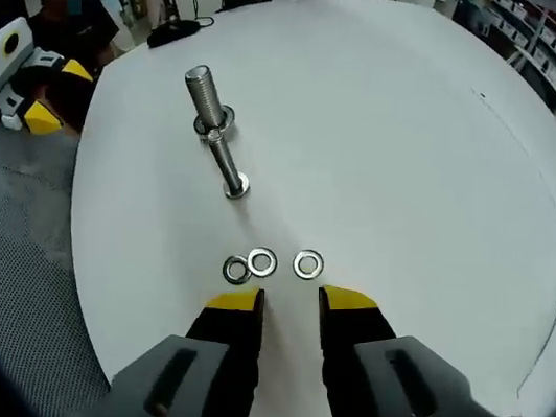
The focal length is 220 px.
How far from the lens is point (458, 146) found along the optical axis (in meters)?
0.171

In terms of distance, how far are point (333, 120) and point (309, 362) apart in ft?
0.638

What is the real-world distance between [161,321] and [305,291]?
0.342 ft

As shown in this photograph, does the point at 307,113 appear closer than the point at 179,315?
No

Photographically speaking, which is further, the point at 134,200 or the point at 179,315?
the point at 134,200

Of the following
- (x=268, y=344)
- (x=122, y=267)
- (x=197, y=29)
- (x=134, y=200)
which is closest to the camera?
(x=268, y=344)

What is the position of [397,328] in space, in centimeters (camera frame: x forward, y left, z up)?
(11.8, -8.0, -8.4)

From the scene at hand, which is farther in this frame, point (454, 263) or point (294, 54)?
point (294, 54)

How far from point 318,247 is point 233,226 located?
6.0 centimetres

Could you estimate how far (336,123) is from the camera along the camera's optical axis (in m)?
0.184

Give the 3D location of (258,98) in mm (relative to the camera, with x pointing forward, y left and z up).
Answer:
(202, 20, 110)

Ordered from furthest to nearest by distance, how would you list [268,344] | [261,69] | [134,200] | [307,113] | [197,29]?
[197,29], [261,69], [307,113], [134,200], [268,344]

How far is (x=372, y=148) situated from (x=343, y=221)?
0.073 metres

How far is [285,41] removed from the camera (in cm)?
25.5

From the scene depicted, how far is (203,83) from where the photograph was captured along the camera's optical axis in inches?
5.01

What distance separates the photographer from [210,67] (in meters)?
0.235

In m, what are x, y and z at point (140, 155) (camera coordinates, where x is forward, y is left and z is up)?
(0.183, 0.137, 0.050)

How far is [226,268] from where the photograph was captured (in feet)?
0.460

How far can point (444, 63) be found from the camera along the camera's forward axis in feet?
0.803

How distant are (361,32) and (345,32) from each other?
1.32 inches

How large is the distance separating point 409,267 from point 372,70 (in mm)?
235

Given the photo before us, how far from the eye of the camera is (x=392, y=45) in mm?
256

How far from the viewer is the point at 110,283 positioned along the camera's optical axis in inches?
5.34
